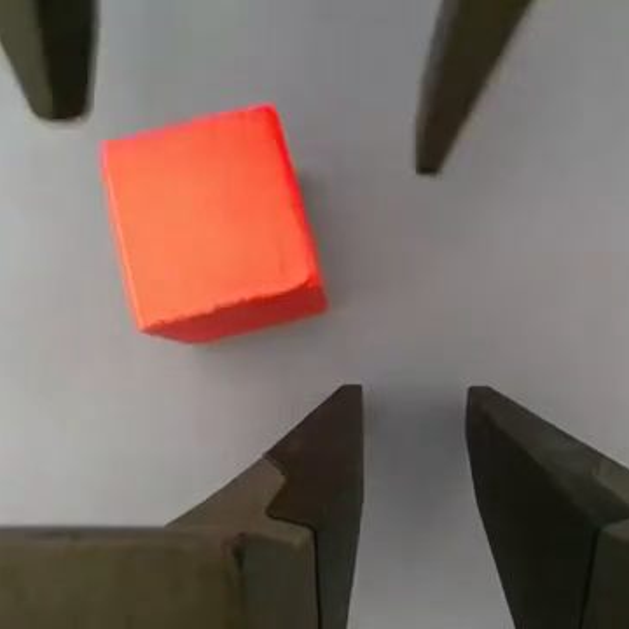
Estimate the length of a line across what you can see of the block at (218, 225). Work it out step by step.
Actual size ≈ 3.0 cm
Endpoints: (120, 250), (301, 205)
Apparent size = sqrt((301 - 120)^2 + (250 - 205)^2) = 187 px
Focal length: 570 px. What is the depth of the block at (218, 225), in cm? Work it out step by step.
Depth = focal length * actual size / apparent size = 570 * 3.0 / 187 = 9.1 cm
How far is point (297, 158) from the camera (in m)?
0.127
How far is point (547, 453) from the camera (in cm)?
7.5
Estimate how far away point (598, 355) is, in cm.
12.2
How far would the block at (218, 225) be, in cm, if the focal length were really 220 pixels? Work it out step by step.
Depth = focal length * actual size / apparent size = 220 * 3.0 / 187 = 3.5 cm
